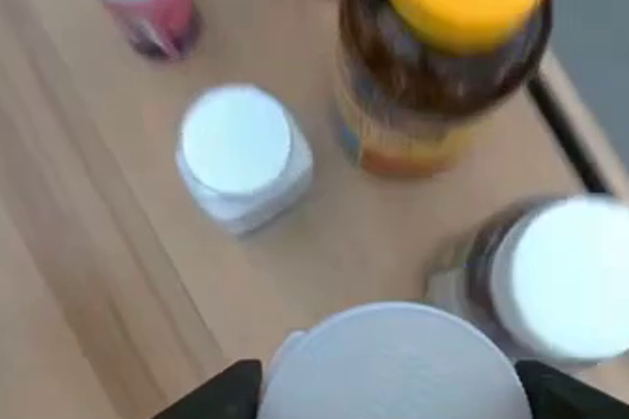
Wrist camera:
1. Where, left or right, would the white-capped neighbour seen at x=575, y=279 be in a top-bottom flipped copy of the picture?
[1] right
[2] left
[1]
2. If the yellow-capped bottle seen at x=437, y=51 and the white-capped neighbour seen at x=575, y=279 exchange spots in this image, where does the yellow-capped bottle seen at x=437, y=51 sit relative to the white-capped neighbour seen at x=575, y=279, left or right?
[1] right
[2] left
[1]
